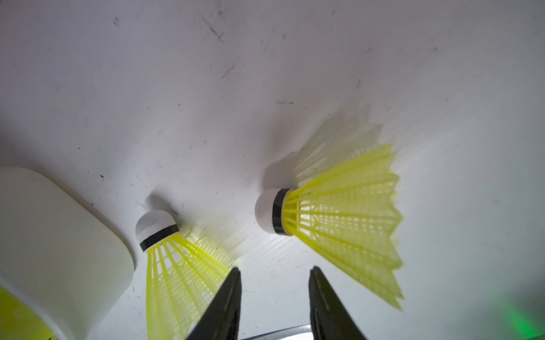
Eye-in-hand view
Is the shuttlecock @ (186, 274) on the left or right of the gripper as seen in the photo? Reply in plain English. The side of the gripper that the shuttlecock @ (186, 274) is on is the left.
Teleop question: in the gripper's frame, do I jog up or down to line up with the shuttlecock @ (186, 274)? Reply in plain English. For pointing at the shuttlecock @ (186, 274), the required vertical shift in the gripper frame is down.
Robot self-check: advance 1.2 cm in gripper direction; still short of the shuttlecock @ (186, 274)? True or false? True
